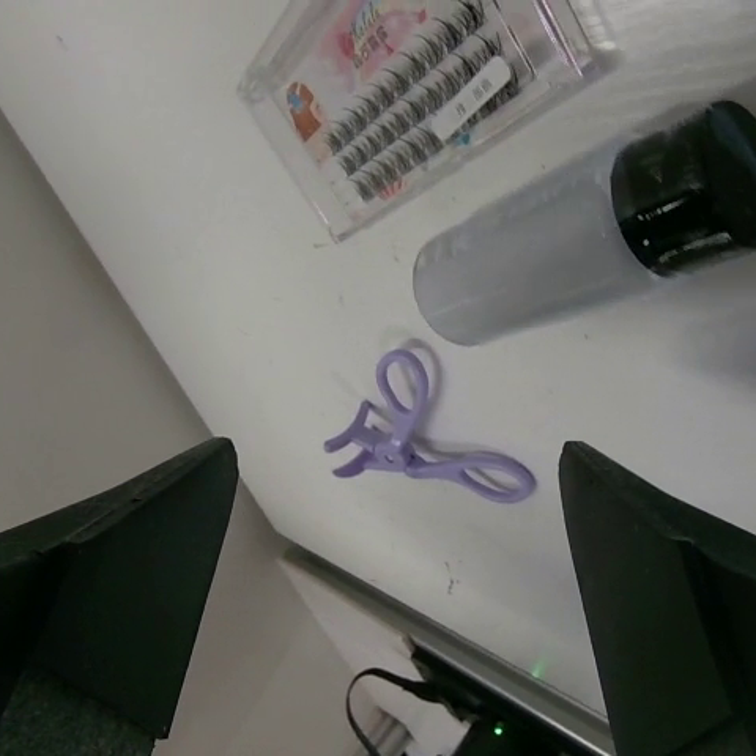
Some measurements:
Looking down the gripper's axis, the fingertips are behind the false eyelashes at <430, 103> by 3.5 in.
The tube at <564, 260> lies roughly 2.3 in from the fingertips.
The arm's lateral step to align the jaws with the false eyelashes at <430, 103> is 0.3 in to the right.
